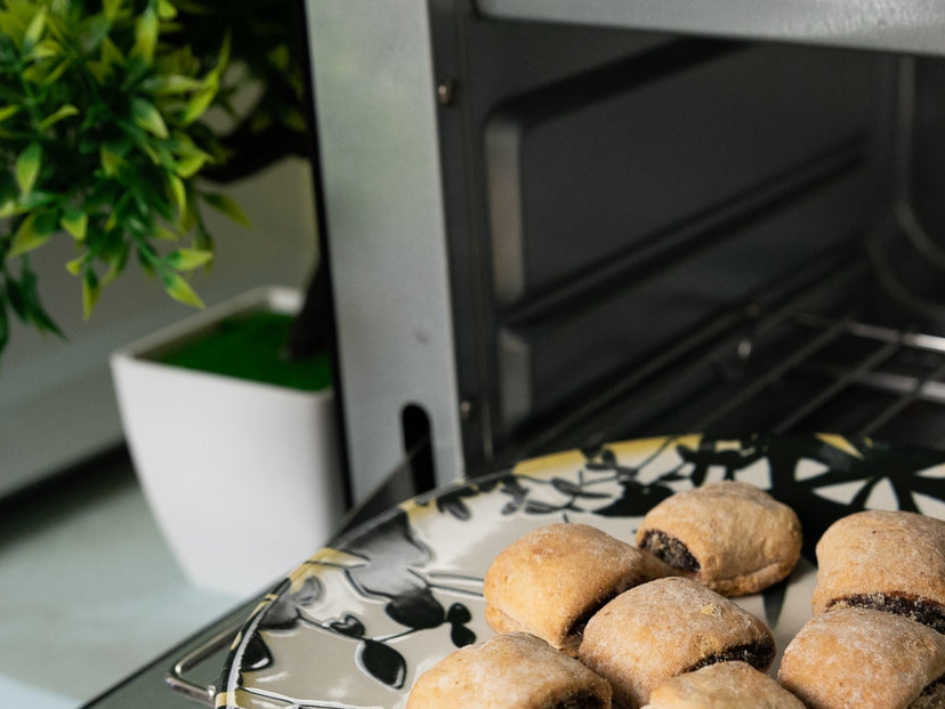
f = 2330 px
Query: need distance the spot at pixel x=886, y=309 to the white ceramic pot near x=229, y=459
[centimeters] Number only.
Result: 27.4
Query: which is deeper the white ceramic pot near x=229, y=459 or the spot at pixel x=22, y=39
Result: white ceramic pot near x=229, y=459
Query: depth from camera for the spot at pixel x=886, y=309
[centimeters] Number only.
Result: 92.4
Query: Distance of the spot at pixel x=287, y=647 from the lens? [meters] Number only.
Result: 0.584
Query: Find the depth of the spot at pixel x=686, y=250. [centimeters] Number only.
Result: 81.6
